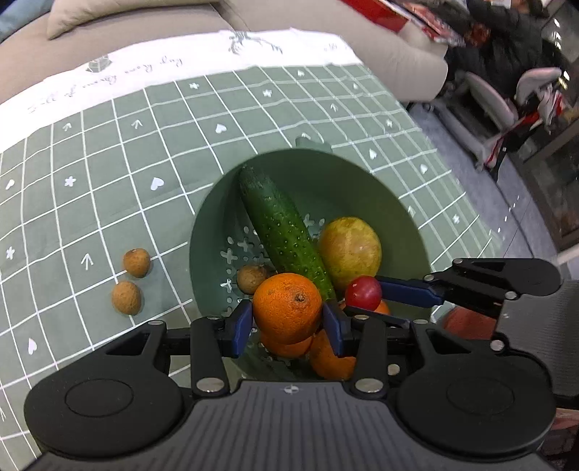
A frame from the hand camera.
How much larger is the depth of the green checked tablecloth seen at 108,174 than that of the red fruit seen at 363,292?
[A] 109 mm [B] 54 mm
-> B
How far apart are the green strainer bowl seen at 405,221 and the red fruit seen at 363,292 in real space, point to point?
[A] 44 mm [B] 93 mm
-> B
Estimate depth: the small brown fruit seen at 250,278.
[A] 117 mm [B] 60 mm [C] 227 mm
-> C
How much distance separates the camera from point 453,106?
[A] 2915 mm [B] 2028 mm [C] 981 mm [D] 1411 mm
-> D
Camera distance of point 108,424?
[A] 39 mm [B] 70 mm
-> A
Point 217,169 or the green strainer bowl seen at 405,221: which one is farther away from the camera?
[A] point 217,169 [B] the green strainer bowl seen at 405,221
-> A
How much extra distance from the camera does point 140,279 have compared with point 419,294?
[A] 32 mm [B] 67 mm [C] 47 mm [D] 23 mm
-> C
